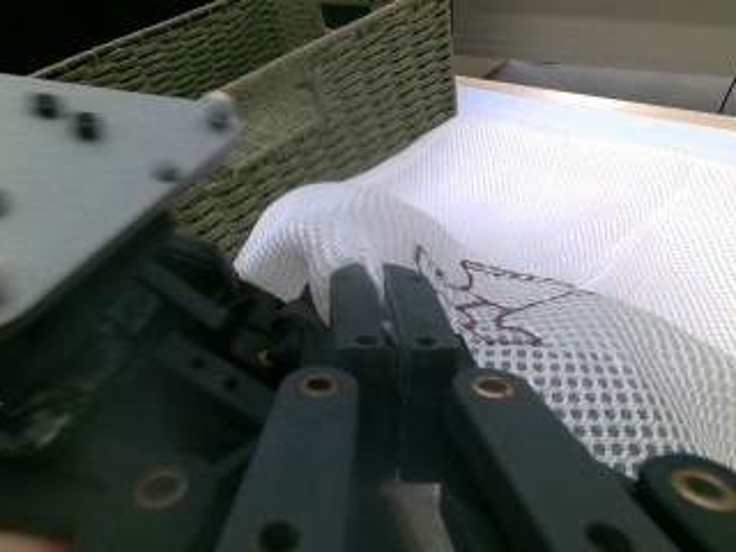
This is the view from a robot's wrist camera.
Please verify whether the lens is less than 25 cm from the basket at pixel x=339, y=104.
No.
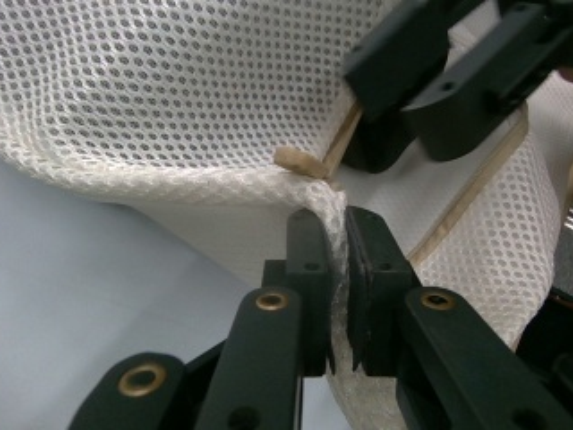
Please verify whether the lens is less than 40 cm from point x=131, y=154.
Yes.
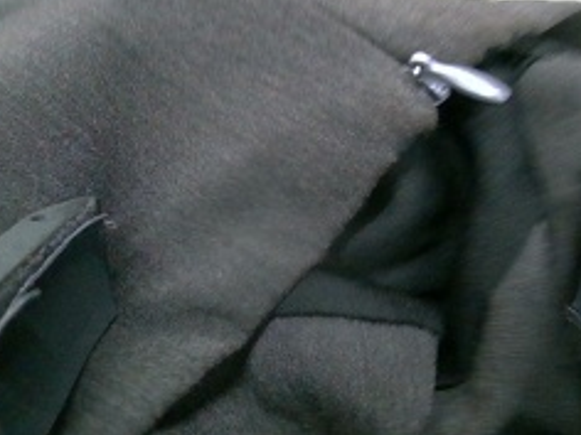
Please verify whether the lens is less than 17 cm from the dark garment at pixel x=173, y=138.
Yes.
